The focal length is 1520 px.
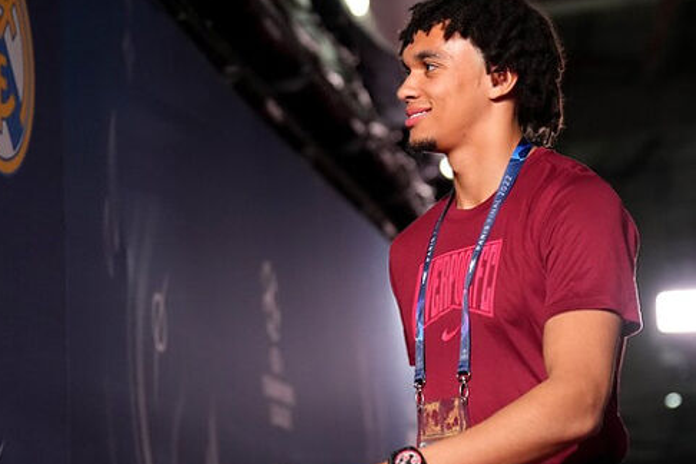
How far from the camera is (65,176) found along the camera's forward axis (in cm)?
425

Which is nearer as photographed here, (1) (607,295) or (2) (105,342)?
(1) (607,295)

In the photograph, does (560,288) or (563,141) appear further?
(563,141)

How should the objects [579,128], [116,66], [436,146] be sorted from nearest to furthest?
1. [436,146]
2. [116,66]
3. [579,128]

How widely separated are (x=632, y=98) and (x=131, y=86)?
12296 millimetres

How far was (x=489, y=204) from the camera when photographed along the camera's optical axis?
98.9 inches

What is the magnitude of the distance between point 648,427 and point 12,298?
22.1 meters

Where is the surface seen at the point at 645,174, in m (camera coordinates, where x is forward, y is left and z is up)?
(19.70, -3.83, 0.75)

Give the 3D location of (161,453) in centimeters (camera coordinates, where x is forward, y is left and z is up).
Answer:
(501, 62, -73)

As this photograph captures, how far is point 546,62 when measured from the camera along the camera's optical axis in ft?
8.51

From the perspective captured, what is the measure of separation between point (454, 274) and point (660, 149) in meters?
17.3

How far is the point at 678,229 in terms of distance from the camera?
21283mm

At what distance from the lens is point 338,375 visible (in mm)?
8147

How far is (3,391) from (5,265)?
0.31m

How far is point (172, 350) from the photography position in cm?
522

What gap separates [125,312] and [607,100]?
12530 millimetres

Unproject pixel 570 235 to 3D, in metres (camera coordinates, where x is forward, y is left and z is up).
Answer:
(2.26, -0.33, -0.01)

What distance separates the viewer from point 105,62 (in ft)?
15.6

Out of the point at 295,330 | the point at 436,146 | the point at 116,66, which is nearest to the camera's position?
the point at 436,146

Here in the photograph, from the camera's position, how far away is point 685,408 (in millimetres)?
24046

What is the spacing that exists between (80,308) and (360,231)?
4988 mm

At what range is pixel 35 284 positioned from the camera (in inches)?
154

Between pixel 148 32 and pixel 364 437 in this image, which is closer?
pixel 148 32
